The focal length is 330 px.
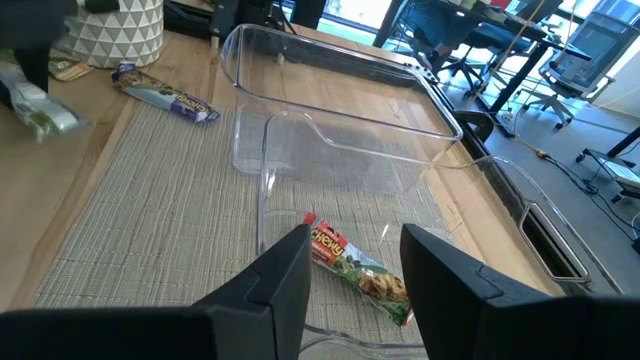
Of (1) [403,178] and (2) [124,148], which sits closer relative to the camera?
(2) [124,148]

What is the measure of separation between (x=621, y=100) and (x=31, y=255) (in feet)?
16.35

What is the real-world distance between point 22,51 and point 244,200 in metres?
0.22

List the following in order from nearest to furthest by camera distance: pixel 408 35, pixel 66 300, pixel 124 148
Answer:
pixel 66 300
pixel 124 148
pixel 408 35

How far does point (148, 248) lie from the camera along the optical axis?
0.821ft

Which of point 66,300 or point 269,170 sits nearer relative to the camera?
point 66,300

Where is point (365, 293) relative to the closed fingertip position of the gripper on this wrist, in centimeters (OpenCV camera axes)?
(2.1, 7.2, 15.4)

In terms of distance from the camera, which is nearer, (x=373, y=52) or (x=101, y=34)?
(x=101, y=34)

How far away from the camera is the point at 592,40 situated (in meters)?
3.09

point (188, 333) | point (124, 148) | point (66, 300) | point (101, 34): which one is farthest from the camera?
point (101, 34)

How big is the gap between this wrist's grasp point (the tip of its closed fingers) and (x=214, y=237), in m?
0.20

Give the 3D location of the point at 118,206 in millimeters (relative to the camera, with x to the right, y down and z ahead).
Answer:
(-172, 20, 267)

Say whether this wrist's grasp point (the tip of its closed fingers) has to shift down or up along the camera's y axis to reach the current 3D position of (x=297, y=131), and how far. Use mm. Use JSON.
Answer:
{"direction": "up", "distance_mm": 66}

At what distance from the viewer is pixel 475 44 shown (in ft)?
9.17

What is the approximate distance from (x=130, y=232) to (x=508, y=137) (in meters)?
3.25

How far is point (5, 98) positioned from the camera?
0.921ft

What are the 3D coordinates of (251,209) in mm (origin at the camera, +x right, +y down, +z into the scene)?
(-71, 26, 310)

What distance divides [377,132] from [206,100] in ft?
0.76

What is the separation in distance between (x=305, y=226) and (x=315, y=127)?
206mm

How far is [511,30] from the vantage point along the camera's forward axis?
89.68 inches

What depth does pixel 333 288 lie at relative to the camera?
277 mm

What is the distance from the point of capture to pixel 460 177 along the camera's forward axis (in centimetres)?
47.6

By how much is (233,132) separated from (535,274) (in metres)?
0.39

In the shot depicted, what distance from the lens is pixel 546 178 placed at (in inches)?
101.86

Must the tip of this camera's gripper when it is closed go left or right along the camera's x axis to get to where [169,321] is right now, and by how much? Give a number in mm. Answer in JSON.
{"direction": "left", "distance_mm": 28}

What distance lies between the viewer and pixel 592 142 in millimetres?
3464

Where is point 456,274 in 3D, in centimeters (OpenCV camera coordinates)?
(2.8, 2.0, 6.9)
